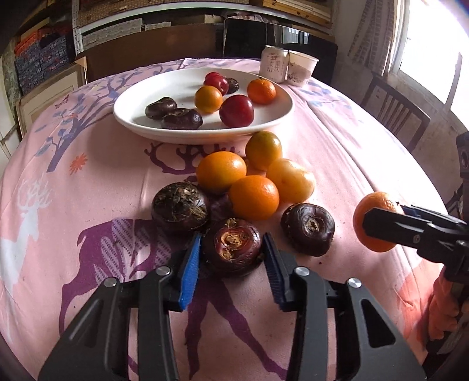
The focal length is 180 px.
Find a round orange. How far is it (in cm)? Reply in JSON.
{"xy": [253, 196], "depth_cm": 12.0}
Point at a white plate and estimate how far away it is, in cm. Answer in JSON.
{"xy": [179, 85], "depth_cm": 28.1}
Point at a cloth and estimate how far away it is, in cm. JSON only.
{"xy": [82, 180], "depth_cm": 14.9}
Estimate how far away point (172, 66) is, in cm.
38.2
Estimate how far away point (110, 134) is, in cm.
19.8
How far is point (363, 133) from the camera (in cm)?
25.4
